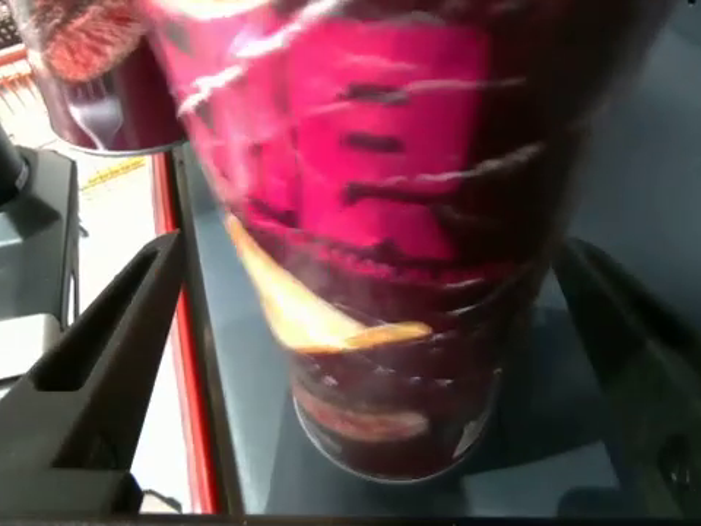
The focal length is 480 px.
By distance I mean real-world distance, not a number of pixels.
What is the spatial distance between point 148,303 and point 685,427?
9.9 centimetres

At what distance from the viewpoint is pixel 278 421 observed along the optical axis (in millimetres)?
165

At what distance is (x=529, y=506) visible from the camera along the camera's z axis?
0.146m

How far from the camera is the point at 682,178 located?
212 millimetres

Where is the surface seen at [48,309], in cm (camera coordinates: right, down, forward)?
(-22.7, 3.5, 35.2)

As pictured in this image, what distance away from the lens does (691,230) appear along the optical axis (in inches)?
7.80

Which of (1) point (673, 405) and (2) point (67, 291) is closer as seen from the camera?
(1) point (673, 405)

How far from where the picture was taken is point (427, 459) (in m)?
0.137

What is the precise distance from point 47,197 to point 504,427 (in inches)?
16.82

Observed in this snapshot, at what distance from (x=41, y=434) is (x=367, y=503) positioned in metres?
0.108

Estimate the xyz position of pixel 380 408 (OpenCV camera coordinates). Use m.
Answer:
(0.007, 0.034, 0.111)

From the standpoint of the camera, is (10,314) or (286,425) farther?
(10,314)

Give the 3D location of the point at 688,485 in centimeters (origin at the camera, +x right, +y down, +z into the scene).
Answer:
(5.4, 3.6, 7.7)

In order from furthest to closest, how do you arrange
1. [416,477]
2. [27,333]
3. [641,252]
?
[27,333] > [641,252] > [416,477]

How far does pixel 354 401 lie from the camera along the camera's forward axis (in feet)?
0.361

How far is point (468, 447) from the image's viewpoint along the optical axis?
0.150m

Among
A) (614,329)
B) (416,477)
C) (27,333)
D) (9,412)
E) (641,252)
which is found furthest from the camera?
(27,333)

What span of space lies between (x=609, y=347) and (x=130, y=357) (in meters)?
0.095

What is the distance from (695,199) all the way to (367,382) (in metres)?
0.185

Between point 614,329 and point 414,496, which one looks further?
point 414,496

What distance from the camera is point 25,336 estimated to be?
1.092 ft

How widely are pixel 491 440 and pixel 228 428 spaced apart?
0.090 metres

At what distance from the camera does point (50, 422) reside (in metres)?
0.069
